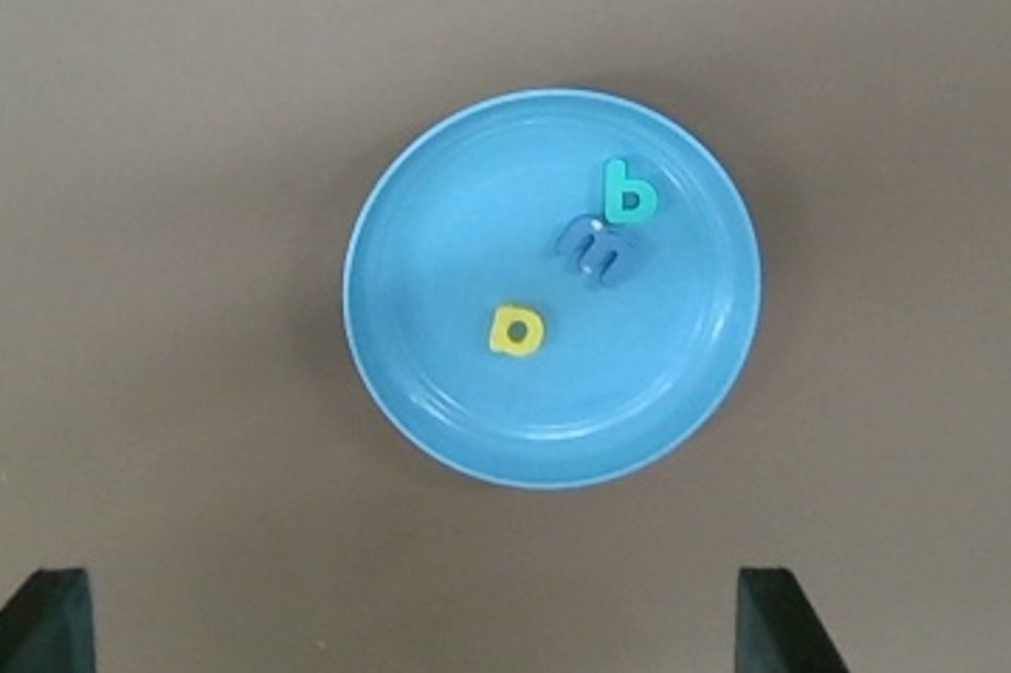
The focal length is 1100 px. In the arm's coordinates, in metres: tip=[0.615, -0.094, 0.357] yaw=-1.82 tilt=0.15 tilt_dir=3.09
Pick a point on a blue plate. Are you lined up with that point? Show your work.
Blue plate: pixel (637, 359)
Going straight down, the gripper lands at: (441, 139)
Offset right in the image ≈ 0.093 m
Offset up in the image ≈ -0.115 m
Image right, in the arm's axes = (cos(yaw), sin(yaw)) = (cos(-1.82), sin(-1.82)) = (-0.247, -0.969)
Image up, in the arm's axes = (-sin(yaw), cos(yaw)) = (0.969, -0.247)
Move = offset right * image right + offset up * image up = 0.093 * (-0.247, -0.969) + (-0.115) * (0.969, -0.247) = (-0.134, -0.062) m
Target = tip + move = (0.615, -0.094) + (-0.134, -0.062) = (0.481, -0.156) m
Distance to move = sqrt((-0.134)^2 + (-0.062)^2) = 0.148 m
Lined up (within 0.02 m)? 0.148 >= 0.02, so no
